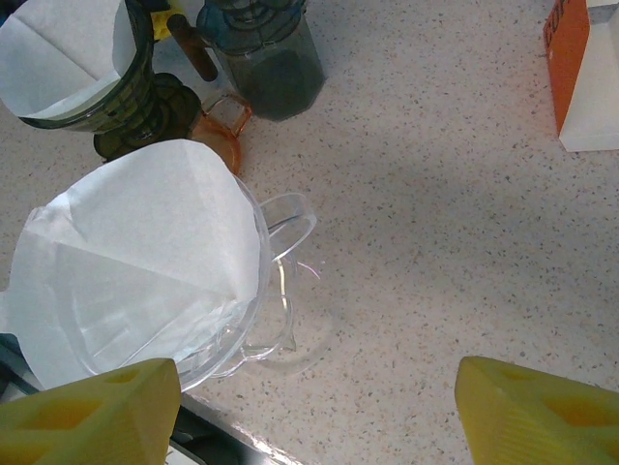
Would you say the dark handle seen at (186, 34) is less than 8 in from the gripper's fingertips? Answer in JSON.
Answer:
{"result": false}
